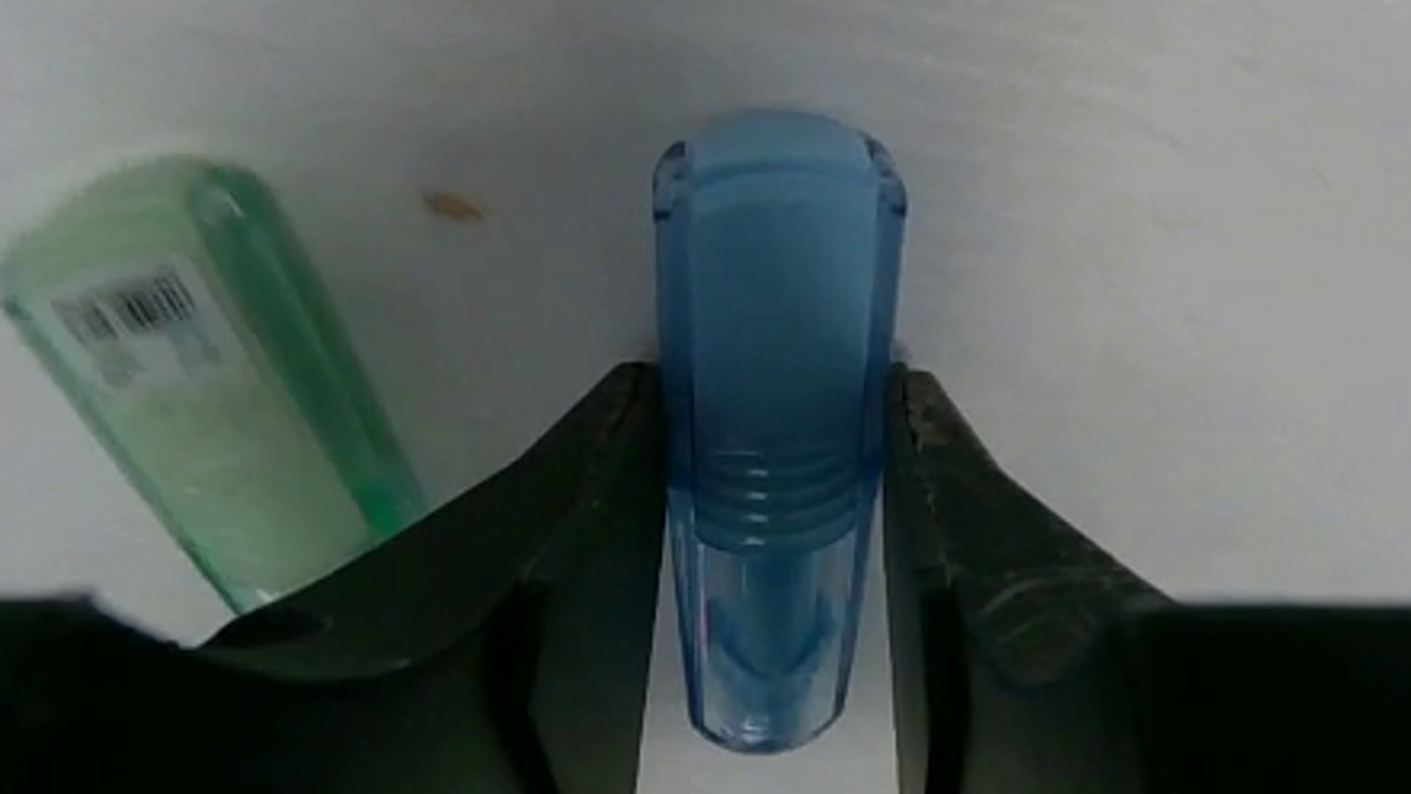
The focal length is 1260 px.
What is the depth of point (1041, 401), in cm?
15.7
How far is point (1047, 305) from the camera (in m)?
0.15
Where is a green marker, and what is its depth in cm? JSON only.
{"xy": [203, 372], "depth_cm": 13.4}
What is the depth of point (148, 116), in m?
0.13
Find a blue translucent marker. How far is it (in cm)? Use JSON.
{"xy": [772, 305], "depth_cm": 13.1}
